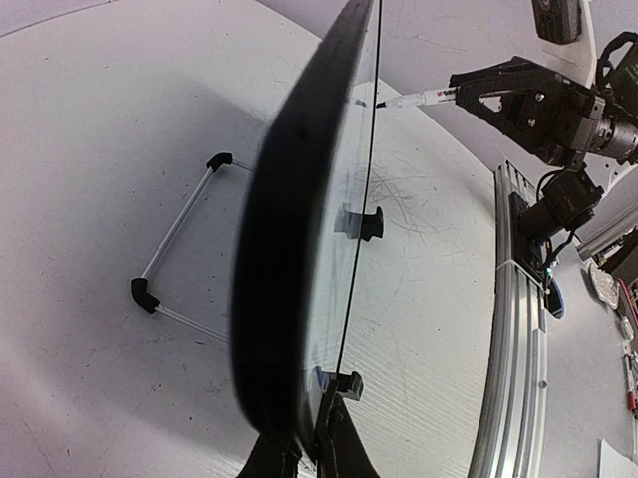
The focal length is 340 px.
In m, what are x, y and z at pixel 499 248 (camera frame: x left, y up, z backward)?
(-0.285, -0.023, -0.456)

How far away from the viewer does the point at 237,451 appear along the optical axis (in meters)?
0.178

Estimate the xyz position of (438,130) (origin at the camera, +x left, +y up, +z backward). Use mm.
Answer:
(-242, 194, -593)

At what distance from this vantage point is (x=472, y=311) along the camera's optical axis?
35.2 cm

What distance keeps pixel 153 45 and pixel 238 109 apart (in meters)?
0.163

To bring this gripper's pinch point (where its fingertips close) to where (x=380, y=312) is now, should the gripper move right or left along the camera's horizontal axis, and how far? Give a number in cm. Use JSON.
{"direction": "right", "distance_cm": 6.2}

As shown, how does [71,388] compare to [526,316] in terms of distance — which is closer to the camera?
[71,388]

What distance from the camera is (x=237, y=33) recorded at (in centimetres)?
47.1

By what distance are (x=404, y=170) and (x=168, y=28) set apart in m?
0.397

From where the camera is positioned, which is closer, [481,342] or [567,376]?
[481,342]

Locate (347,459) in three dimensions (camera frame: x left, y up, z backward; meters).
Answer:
(-0.008, -0.049, -0.061)

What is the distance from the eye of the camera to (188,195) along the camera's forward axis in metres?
0.267

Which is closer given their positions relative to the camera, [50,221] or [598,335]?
[50,221]

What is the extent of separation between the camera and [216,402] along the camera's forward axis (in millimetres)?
190

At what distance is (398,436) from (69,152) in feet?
1.175

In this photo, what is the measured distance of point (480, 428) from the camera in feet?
0.868

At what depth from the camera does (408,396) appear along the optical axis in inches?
10.03

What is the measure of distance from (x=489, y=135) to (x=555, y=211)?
0.248 meters

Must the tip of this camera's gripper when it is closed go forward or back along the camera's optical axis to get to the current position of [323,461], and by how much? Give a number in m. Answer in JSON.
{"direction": "back", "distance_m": 0.028}

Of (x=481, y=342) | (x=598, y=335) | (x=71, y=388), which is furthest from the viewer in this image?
(x=598, y=335)

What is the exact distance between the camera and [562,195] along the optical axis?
1.356 ft

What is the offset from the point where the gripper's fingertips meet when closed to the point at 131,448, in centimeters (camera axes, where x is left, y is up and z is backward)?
(10.4, -7.3, -5.7)

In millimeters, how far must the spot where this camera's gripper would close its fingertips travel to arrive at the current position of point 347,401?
158

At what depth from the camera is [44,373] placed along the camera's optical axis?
0.147 meters

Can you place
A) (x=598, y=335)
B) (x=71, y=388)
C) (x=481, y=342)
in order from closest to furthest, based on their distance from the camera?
(x=71, y=388) < (x=481, y=342) < (x=598, y=335)

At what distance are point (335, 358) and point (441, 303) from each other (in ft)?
0.497

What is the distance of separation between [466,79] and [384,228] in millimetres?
184
